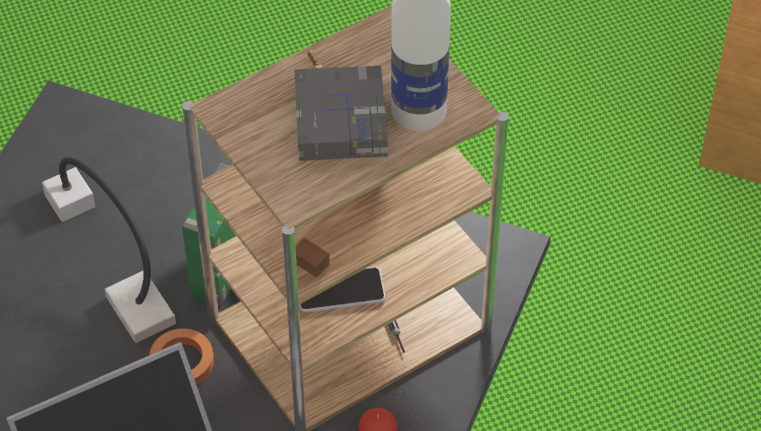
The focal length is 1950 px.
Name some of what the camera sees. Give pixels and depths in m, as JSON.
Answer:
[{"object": "phone", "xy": [349, 292], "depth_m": 3.335}]

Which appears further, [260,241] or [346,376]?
[346,376]

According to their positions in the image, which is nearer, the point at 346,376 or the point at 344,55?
the point at 344,55

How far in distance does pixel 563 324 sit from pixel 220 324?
1.270 meters

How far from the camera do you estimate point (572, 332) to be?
4.572 metres

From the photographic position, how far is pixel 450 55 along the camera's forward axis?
5101 millimetres

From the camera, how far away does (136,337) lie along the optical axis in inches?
138.42

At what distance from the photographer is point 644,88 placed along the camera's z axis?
5.032 metres

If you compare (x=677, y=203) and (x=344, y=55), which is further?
(x=677, y=203)

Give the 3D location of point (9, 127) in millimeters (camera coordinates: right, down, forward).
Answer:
(-942, -222, 4951)

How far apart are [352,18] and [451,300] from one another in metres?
1.757

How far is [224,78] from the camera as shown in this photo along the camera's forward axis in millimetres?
5052

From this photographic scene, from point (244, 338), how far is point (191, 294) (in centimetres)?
14.3

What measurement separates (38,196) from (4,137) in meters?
1.242

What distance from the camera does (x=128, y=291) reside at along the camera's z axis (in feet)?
11.687

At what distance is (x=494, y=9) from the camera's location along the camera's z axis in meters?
5.201

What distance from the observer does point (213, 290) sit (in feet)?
11.402

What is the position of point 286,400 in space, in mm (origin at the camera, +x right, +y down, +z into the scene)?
(-165, 327, 3442)
